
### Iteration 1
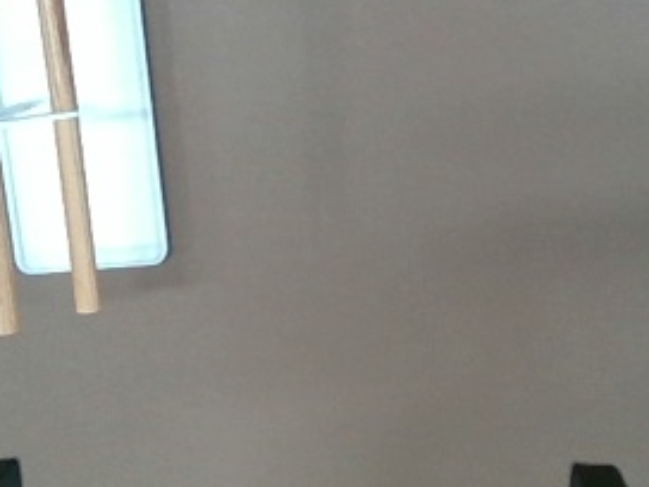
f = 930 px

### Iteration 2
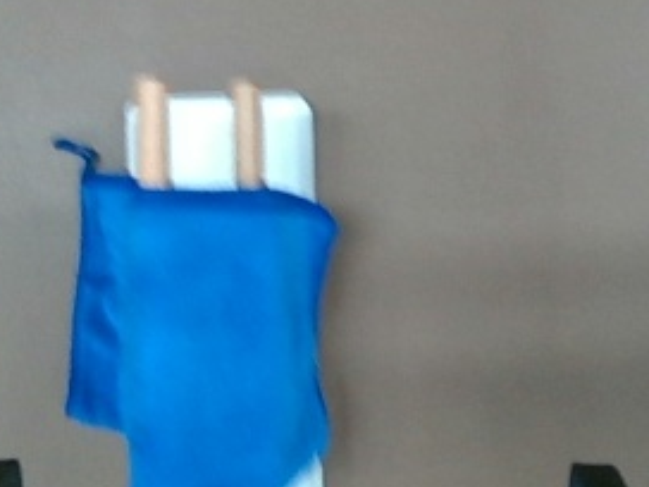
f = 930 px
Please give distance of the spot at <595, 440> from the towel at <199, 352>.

~0.264 metres

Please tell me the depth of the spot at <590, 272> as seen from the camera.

~0.556 metres

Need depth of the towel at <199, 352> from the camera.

~0.435 metres

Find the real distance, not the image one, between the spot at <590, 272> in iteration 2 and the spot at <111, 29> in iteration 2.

~0.322 metres

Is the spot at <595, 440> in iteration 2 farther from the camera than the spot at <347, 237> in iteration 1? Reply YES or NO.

NO

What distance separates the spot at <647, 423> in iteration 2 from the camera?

~0.562 metres

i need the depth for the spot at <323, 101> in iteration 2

~0.549 metres

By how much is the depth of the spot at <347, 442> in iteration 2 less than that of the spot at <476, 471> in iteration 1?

0.139 metres

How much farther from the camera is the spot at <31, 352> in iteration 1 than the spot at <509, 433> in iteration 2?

0.122 metres

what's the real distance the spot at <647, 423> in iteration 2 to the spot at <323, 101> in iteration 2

~0.276 metres

